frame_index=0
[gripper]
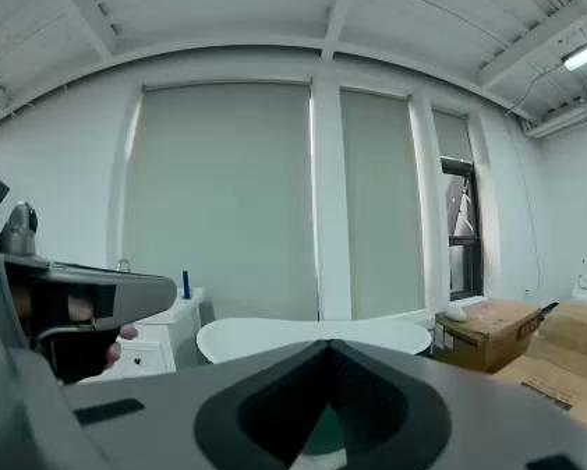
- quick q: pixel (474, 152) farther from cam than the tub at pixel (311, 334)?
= yes
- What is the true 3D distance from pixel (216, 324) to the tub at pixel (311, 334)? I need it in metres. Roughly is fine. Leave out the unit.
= 0.6
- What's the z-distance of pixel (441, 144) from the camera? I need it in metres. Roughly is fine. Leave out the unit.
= 1.8
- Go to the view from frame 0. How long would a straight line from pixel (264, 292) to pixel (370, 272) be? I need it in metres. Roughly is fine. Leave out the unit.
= 0.9
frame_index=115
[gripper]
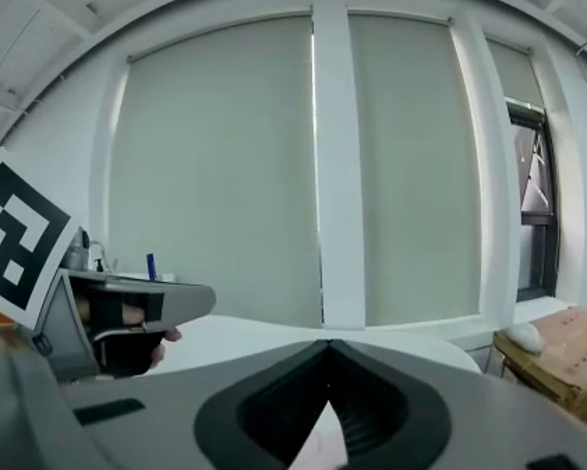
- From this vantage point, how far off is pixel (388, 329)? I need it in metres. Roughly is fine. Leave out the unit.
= 1.1
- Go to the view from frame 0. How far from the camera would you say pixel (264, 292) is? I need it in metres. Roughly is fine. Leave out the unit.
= 1.6
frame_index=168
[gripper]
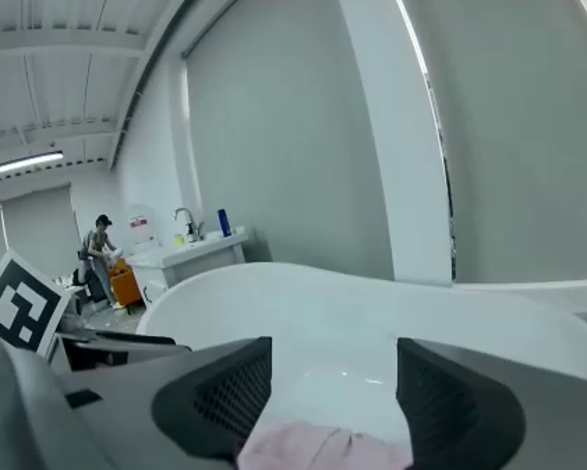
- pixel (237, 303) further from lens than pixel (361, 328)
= yes
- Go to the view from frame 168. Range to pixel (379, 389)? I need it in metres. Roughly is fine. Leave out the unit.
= 0.6
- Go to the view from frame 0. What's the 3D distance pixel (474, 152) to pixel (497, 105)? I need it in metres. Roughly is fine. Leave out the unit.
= 0.9
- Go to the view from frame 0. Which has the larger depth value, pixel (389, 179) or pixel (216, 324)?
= pixel (389, 179)
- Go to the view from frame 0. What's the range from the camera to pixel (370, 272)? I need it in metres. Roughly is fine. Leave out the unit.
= 1.6
